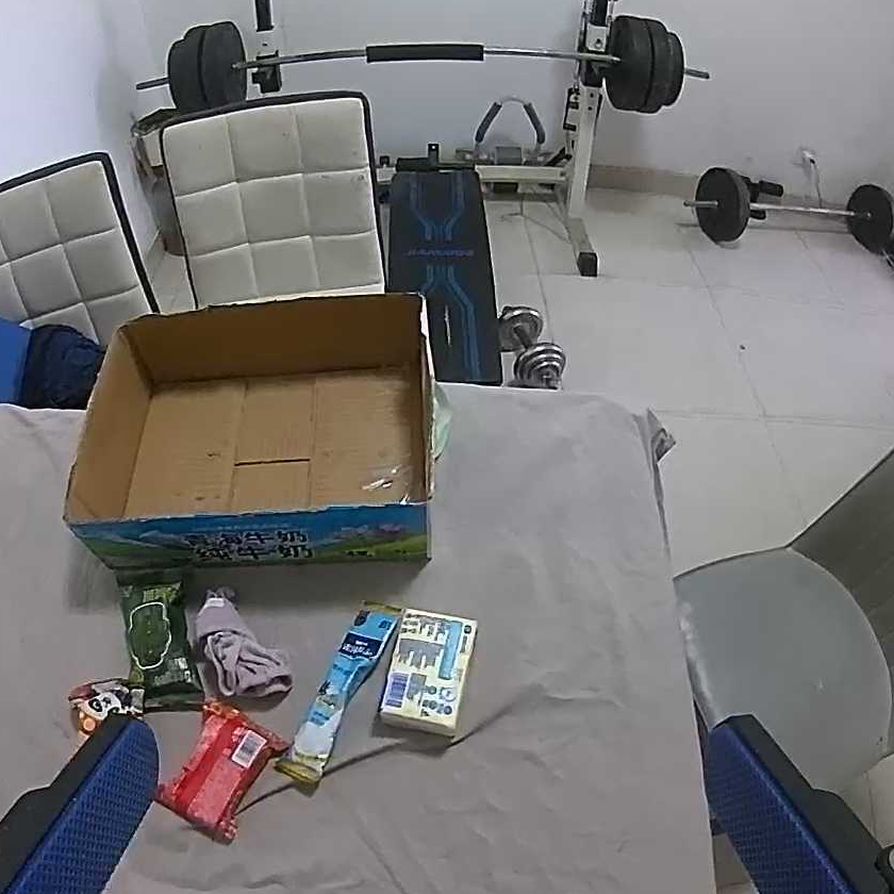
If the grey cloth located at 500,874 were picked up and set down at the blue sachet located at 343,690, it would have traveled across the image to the left.
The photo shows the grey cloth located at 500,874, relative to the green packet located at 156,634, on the right.
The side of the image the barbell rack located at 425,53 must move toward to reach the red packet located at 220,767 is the left.
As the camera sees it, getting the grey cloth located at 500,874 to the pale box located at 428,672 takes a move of 2.2 inches left, 6.1 inches up and 2.1 inches forward.
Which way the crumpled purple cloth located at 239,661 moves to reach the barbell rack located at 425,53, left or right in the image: right.
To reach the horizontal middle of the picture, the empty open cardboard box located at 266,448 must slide right.
